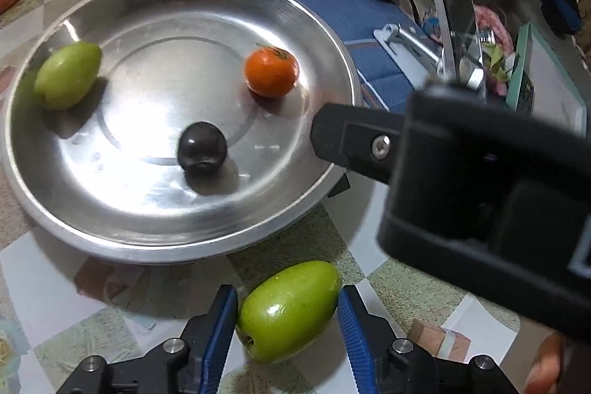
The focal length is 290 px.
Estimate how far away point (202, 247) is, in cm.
11.8
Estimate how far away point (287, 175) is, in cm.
17.0
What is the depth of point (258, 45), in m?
0.198
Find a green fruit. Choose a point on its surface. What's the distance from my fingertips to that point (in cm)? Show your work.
Where the fingertips would meet: at (283, 290), depth ≈ 13.1 cm
Green fruit: at (288, 311), depth ≈ 11.2 cm
Ahead = object depth - fingertip depth = 11.2 - 13.1 = -1.9 cm
Right of the fingertips ≈ 0.2 cm
Down from the fingertips ≈ 0.4 cm
Straight-line distance = sqrt(ahead^2 + right^2 + down^2) = sqrt((-1.9)^2 + 0.2^2 + 0.4^2) = 2.0 cm
